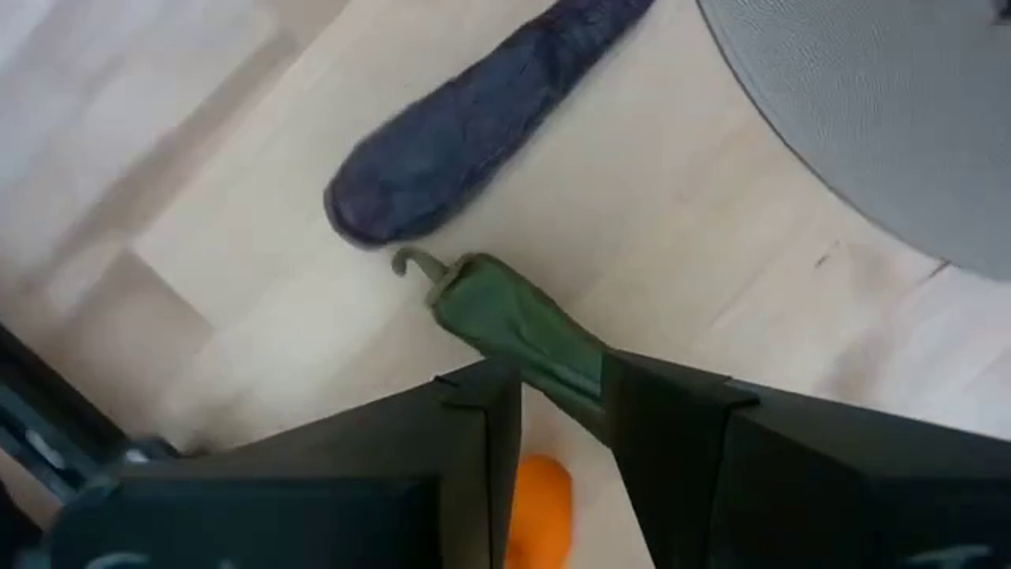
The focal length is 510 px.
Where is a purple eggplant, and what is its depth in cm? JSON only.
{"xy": [474, 119], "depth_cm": 19.8}
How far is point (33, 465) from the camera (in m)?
0.209
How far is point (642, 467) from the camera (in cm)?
7.9
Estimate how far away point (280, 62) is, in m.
0.214
